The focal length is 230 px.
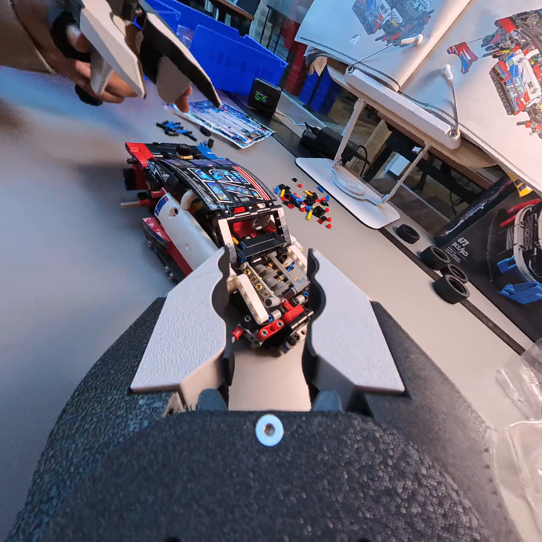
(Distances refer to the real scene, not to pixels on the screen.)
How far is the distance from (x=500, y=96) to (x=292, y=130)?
43.1cm

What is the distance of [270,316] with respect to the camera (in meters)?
0.175

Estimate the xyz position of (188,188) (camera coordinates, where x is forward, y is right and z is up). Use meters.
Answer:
(0.190, -0.069, 0.068)

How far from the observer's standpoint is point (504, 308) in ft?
1.283

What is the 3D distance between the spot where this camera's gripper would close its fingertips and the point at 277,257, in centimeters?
5.5

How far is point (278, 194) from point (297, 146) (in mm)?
255

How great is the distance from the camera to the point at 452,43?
1.019 feet

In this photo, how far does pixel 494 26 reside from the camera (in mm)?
290

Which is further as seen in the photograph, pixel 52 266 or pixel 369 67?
pixel 369 67

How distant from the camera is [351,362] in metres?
0.068

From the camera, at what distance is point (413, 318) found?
0.951 ft

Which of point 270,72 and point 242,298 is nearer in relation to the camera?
point 242,298

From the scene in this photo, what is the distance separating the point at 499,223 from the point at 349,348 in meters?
0.488

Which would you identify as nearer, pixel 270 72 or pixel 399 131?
pixel 270 72

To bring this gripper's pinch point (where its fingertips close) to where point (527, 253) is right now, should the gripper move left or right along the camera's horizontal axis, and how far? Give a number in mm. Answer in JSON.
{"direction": "right", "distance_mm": 407}

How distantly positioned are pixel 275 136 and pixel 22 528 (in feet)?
2.004

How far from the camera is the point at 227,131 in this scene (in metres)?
0.422

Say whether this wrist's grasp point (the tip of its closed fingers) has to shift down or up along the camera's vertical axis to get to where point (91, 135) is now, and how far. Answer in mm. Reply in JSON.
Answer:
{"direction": "up", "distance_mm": 150}

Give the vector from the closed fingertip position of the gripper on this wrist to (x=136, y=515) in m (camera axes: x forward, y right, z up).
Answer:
(-0.114, -0.023, -0.056)

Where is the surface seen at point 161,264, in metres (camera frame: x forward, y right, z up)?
(0.202, -0.097, 0.005)

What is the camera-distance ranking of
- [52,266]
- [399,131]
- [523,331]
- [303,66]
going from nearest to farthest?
[52,266] → [523,331] → [399,131] → [303,66]

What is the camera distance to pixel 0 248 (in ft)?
0.528

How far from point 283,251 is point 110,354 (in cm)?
15.1

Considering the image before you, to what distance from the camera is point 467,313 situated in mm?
347

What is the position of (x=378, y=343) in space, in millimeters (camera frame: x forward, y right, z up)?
(74, 35, -24)

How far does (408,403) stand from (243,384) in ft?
0.424

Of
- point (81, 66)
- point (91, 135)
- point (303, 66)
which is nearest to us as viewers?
point (81, 66)
